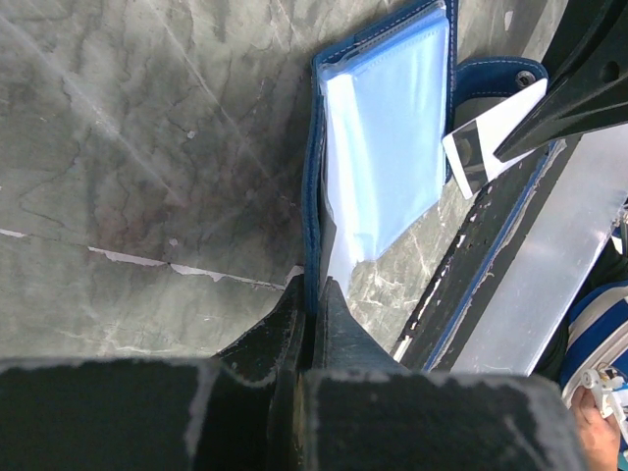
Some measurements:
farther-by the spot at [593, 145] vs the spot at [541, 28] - 159 mm
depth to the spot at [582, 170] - 410 mm
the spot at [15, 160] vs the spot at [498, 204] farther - the spot at [498, 204]
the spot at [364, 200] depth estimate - 182 mm
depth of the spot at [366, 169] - 174 mm
